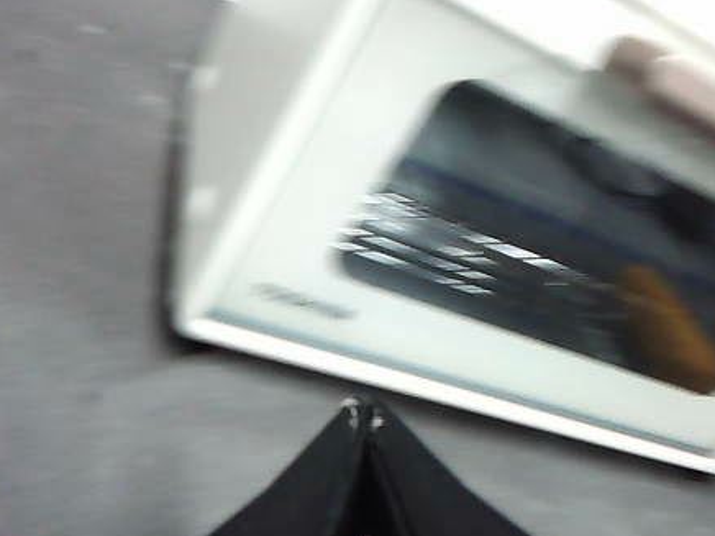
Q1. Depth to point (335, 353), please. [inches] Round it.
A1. The estimated depth of point (335, 353) from the camera is 12 inches.

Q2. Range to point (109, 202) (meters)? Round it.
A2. The camera sees point (109, 202) at a depth of 0.36 meters.

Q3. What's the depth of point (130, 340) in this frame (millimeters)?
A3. Point (130, 340) lies at roughly 298 millimeters from the camera.

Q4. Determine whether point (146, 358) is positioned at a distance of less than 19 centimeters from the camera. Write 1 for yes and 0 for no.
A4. 0

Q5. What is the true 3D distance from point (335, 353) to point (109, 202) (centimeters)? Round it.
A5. Point (335, 353) and point (109, 202) are 14 centimeters apart.

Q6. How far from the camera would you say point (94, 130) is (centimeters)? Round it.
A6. The estimated depth of point (94, 130) from the camera is 40 centimeters.

